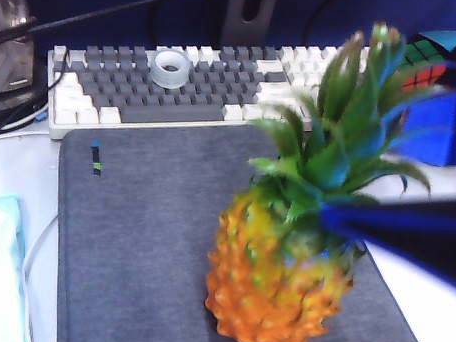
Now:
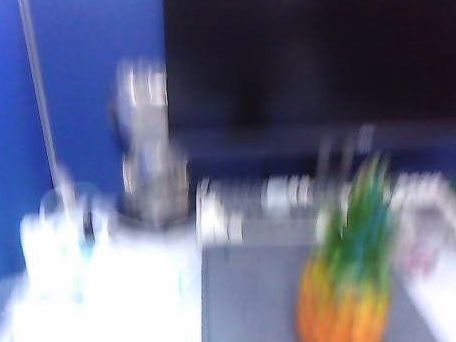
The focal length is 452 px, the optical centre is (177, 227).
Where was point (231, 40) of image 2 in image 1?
out of view
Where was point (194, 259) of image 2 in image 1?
[48, 169]
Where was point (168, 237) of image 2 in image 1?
[5, 130]
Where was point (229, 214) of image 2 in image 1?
[100, 93]
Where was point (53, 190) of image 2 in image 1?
out of view
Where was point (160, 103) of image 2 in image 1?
out of view
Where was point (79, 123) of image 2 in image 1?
out of view
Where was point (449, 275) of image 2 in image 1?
[387, 183]
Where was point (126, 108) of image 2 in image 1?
out of view
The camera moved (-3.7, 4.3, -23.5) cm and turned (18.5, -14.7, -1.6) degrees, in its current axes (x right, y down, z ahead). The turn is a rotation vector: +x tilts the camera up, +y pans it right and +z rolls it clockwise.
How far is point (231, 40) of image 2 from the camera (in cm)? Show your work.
In image 1: out of view, so can't triangulate
Estimated depth ≈ 63.0 cm
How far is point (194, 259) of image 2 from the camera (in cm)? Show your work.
In image 1: (48, 169)
Lens distortion: small
Without the rotation = (48, 169) rotated by (-18.5, 14.7, 1.6) degrees = (167, 315)
Parallax in y = 315 - 259 = 56 px
Pixels from centre = 315 - 227 = 88 px
Depth = (focal length × move down - pixels from centre × move ahead) / parallax = (452 × 4.3 - 88 × (-23.5)) / 56 = (1943.6 - (-2068)) / 56 = 4011.6 / 56 = 71.6 cm
